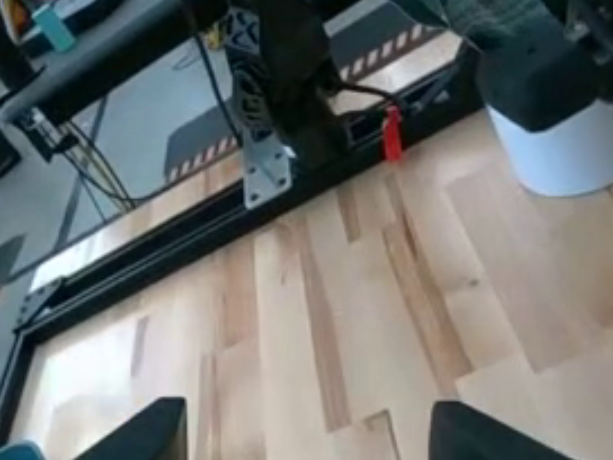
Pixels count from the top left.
Work out how far the surface at (287, 52) is from the camera's viewpoint. (Unit: millimetres) Number only.

607

which is deeper the white pot located at (578, 158) or the surface at (323, 170)

surface at (323, 170)

depth from camera for the surface at (16, 186)
(Unit: millimetres) Number only.

4041

